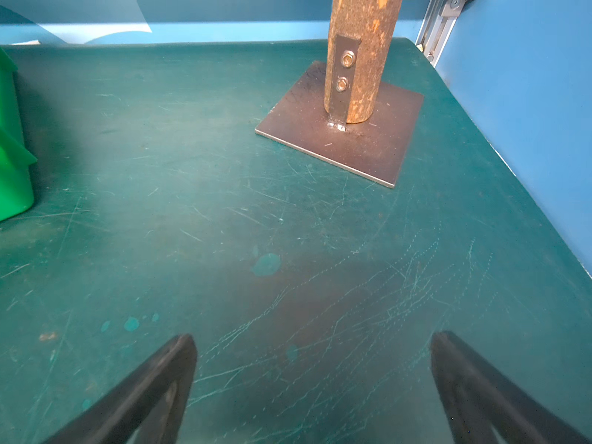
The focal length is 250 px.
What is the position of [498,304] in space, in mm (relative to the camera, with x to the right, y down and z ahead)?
(144, 55, 172)

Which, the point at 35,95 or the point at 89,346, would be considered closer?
the point at 89,346

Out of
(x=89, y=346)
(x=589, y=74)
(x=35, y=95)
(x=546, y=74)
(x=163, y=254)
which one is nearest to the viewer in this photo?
(x=89, y=346)

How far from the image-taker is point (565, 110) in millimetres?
231

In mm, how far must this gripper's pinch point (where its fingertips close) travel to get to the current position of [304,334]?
66

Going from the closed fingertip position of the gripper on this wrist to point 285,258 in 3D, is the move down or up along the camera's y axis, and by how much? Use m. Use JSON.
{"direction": "up", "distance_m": 0.022}

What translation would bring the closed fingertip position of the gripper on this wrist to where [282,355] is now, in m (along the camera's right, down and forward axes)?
(-0.013, 0.028, 0.058)

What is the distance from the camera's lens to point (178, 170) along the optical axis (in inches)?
8.87

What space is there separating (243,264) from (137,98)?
224 millimetres

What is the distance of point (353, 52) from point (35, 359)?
0.915ft

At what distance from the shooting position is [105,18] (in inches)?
12.83

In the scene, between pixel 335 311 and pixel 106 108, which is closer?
pixel 335 311

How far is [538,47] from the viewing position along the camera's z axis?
248 millimetres

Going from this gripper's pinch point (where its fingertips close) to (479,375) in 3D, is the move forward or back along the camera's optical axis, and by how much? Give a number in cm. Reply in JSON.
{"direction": "back", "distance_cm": 2.7}

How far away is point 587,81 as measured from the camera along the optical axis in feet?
0.694

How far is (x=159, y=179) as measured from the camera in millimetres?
219

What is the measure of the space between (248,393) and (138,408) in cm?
8.5

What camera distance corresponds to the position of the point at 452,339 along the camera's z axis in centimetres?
8.4

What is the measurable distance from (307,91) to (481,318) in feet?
0.865

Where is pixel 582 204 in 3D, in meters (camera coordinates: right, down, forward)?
(0.272, -0.015, 0.222)

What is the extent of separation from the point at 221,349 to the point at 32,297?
0.409 feet

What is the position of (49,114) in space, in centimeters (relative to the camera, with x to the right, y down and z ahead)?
(-24.6, -10.0, 25.5)

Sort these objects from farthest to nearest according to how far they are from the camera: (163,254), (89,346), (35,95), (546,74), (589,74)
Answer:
(35,95)
(546,74)
(589,74)
(163,254)
(89,346)

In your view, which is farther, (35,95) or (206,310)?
(35,95)

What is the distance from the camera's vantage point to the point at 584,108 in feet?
0.707

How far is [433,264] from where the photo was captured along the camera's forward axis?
186mm

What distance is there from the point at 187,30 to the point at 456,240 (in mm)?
419
